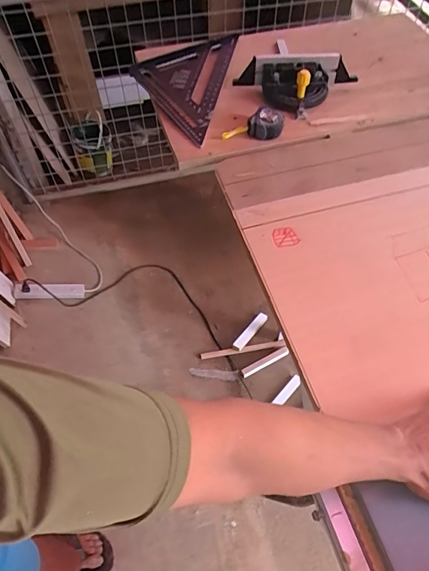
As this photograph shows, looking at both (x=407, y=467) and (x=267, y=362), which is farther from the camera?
(x=267, y=362)

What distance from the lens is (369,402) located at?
0.54 meters

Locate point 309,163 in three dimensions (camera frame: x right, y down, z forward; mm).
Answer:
(184, -234, 811)

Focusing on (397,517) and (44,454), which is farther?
(397,517)

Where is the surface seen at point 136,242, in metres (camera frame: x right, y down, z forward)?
(-0.325, -0.176, 1.751)

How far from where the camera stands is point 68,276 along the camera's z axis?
164.1cm

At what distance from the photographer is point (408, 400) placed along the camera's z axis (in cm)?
54.3

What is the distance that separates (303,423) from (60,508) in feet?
0.64

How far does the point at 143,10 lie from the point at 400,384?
1.44 m

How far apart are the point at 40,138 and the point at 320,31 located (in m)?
0.99

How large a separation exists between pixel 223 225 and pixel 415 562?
4.885 feet

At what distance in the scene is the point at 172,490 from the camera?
0.25 meters

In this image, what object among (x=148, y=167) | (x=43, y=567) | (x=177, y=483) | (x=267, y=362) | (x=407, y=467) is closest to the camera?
(x=177, y=483)

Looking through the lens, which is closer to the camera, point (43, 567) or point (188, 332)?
point (43, 567)

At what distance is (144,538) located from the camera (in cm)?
113.2

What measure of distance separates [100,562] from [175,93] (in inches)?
45.31

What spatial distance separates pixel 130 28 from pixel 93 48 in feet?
0.44

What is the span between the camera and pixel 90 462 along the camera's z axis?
21.6 centimetres

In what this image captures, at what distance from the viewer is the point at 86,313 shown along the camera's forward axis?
1495mm

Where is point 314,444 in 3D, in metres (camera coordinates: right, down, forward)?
(0.083, 0.131, 0.331)

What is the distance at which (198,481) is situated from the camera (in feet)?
0.89

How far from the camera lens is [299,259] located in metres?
0.68

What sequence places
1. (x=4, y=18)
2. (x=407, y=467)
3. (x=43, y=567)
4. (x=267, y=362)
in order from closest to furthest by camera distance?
(x=407, y=467) < (x=43, y=567) < (x=4, y=18) < (x=267, y=362)
